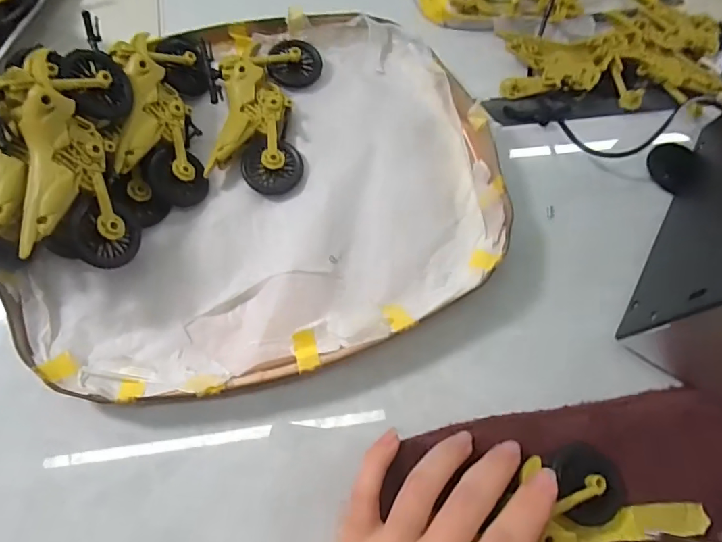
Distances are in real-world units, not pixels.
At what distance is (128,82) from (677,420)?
361mm

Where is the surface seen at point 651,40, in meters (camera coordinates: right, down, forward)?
(0.213, -0.170, 0.368)

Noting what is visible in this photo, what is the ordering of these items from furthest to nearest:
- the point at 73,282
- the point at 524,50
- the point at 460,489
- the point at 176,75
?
the point at 524,50, the point at 176,75, the point at 73,282, the point at 460,489

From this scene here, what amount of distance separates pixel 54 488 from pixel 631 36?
1.588 feet

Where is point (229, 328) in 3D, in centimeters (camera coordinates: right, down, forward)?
(-7.6, 3.3, 26.4)

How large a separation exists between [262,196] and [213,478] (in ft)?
0.546

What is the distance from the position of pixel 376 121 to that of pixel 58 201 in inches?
8.06

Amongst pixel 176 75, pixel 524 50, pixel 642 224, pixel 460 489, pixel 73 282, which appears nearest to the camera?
pixel 460 489

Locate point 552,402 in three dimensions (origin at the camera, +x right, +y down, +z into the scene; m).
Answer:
(0.106, 0.073, 0.274)

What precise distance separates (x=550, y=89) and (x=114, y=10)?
1.068ft

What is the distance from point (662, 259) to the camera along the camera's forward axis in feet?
1.004

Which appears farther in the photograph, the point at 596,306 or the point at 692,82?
the point at 692,82

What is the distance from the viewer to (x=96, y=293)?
256 mm

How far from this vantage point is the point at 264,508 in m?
0.239

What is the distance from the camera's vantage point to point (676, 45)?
0.373 m

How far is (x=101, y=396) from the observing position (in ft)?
0.739

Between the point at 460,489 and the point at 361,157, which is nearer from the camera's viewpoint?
the point at 460,489

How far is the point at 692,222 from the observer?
0.318 meters

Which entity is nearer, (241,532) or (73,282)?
(241,532)

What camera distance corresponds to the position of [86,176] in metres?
0.230

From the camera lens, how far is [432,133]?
327 mm

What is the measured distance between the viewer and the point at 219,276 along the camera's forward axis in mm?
275

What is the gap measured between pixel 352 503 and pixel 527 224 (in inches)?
8.01
